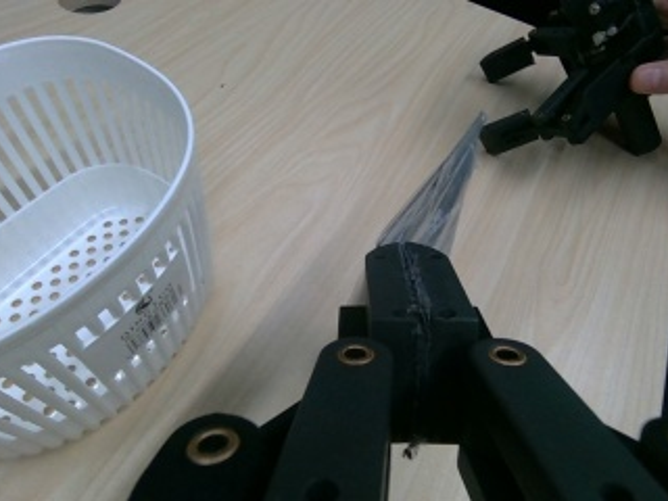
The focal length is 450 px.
### Which one is more distant from the lens: point x=94, y=97 or point x=618, y=207?
point x=618, y=207

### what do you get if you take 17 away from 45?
28

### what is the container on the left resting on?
it's sitting on a light surface with a wood grain look.

### In terms of distance from the camera, does point x=140, y=46 exceed the white slotted basket seen at x=130, y=291? Return a boolean.
true

### Tell me the distance from the camera to point x=558, y=138.
35.5 centimeters

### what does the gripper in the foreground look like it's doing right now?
it seems to be holding a clear, crinkly piece of something between its closed jaws.

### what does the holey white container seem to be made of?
it looks like it's made of plastic.

### How far away does point x=7, y=61 sit from the point where this was shot?
19.7 centimeters

